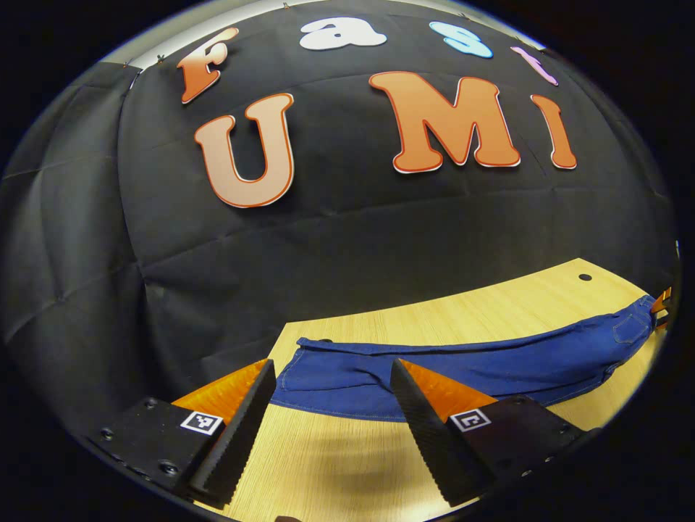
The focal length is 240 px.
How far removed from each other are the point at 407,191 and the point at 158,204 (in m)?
0.703

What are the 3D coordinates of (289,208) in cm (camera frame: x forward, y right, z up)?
(54.5, -14.0, 14.8)

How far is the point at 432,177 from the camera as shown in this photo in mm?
492

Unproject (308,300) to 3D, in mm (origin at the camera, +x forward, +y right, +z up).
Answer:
(660, -112, -131)

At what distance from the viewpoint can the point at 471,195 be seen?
0.502 metres

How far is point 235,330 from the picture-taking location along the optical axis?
657mm

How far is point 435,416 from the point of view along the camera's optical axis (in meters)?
0.075

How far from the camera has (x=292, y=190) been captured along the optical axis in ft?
1.718

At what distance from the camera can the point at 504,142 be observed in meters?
0.414

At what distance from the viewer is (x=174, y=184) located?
0.498m

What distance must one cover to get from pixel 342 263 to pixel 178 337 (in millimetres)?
642

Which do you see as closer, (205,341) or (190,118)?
(190,118)

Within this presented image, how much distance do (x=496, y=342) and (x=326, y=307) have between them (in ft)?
1.563

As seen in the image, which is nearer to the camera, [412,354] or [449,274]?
[412,354]

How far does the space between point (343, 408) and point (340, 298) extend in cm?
36.9

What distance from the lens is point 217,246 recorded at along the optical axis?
0.576 metres

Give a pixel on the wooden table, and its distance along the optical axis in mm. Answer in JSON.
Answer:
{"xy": [447, 319], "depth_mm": 541}
